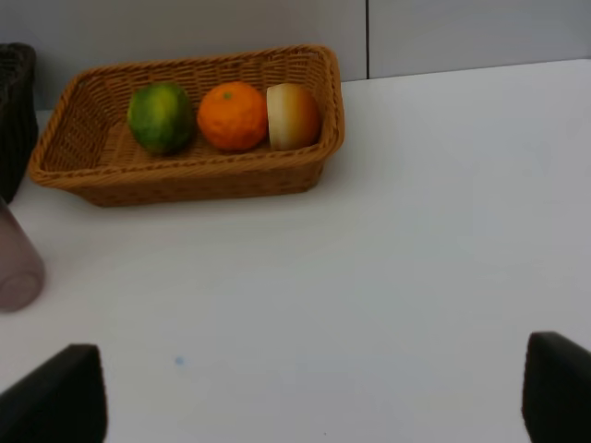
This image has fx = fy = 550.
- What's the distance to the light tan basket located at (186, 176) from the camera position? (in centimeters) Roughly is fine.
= 44
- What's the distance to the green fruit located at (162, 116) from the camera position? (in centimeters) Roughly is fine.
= 50
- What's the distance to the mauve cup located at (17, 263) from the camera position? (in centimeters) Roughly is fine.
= 41
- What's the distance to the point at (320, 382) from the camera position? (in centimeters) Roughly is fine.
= 37
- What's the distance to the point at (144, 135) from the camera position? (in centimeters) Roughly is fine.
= 50
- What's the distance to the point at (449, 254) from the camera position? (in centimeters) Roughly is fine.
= 43
